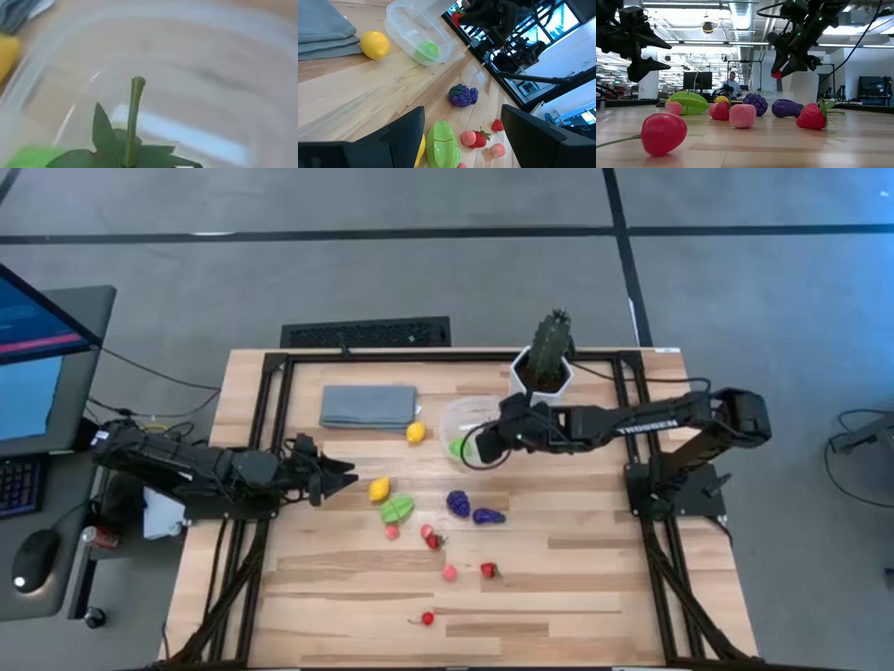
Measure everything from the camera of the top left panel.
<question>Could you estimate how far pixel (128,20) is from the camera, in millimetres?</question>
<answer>approx. 227 mm</answer>
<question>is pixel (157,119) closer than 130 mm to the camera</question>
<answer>no</answer>
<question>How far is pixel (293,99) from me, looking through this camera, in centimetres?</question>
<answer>approx. 22.9 cm</answer>
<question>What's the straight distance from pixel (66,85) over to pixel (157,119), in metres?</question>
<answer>approx. 0.074 m</answer>
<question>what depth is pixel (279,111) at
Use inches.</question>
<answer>approx. 8.9 in</answer>
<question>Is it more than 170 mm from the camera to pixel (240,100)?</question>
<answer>yes</answer>
